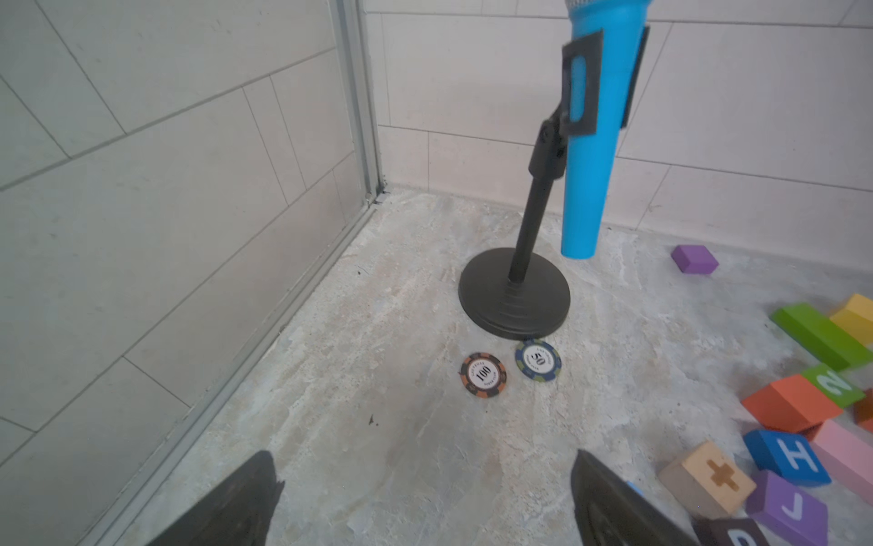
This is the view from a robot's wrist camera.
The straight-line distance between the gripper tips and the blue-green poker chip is 8.0 inches.
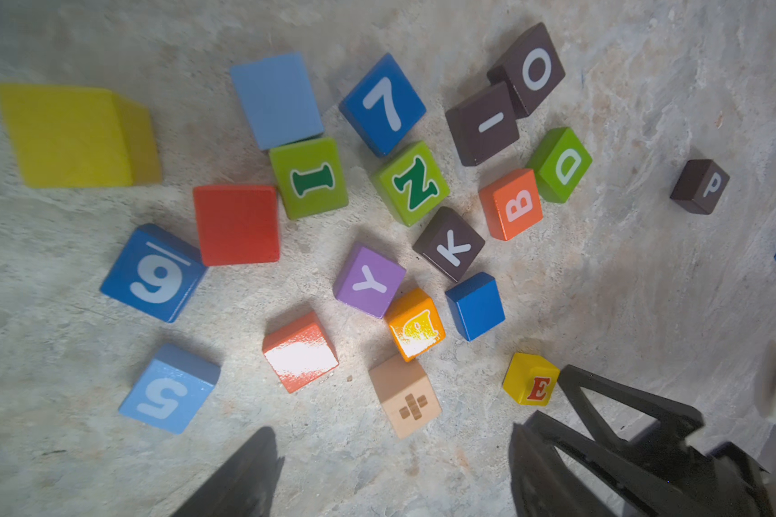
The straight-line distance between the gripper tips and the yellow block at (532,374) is 6.1 inches.
